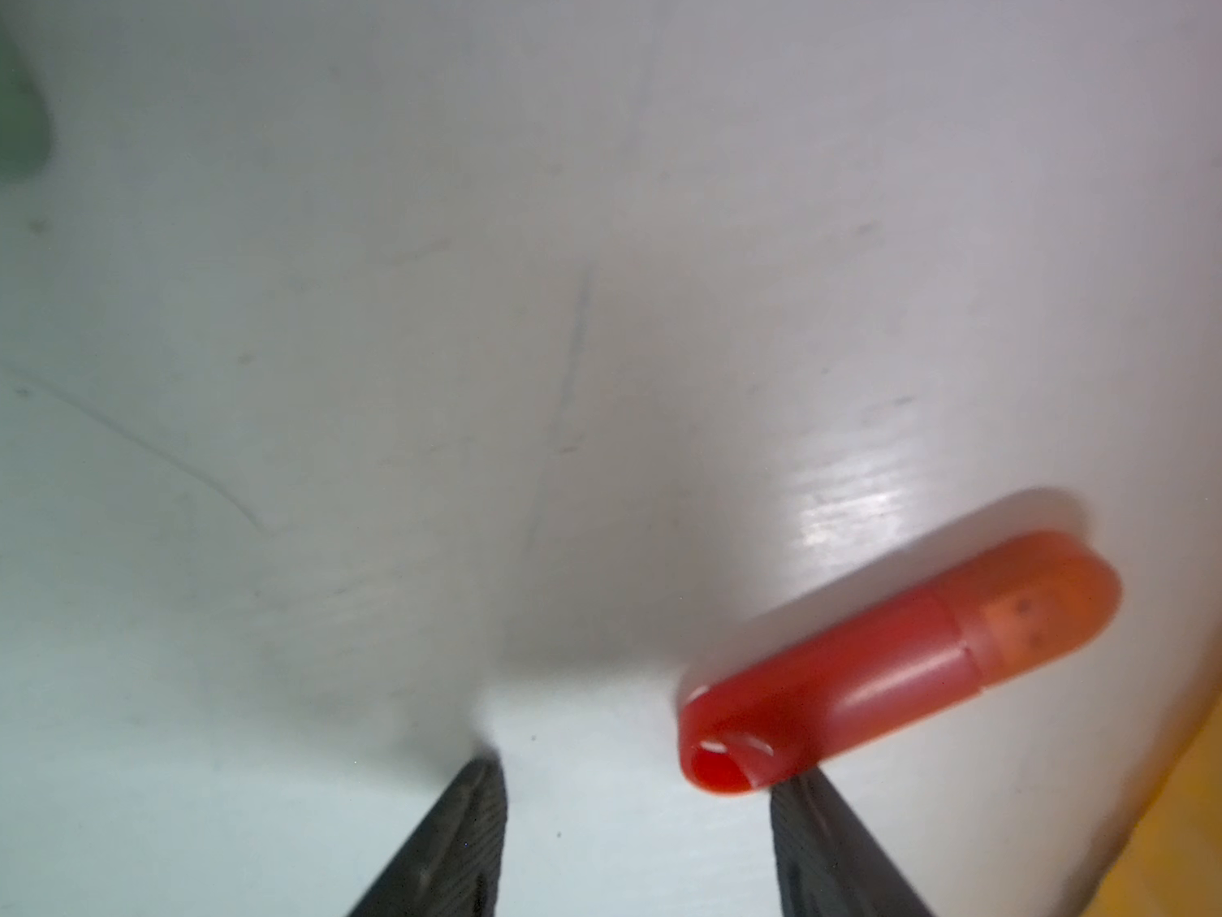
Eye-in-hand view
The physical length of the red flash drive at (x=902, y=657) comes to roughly 65 mm.
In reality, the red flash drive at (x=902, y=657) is 17 mm wide.
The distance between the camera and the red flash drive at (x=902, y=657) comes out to 75 mm.
